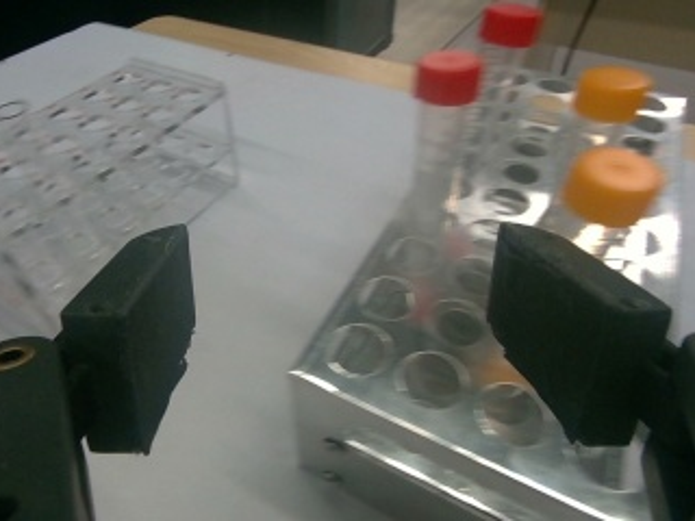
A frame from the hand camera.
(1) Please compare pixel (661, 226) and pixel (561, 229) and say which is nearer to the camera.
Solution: Pixel (561, 229)
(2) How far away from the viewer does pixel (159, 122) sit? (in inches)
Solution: 9.7 inches
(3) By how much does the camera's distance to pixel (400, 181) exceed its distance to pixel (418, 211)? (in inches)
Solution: 5.8 inches
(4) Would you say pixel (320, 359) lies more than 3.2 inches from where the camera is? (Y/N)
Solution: Y
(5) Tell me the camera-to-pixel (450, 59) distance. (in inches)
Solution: 5.9 inches
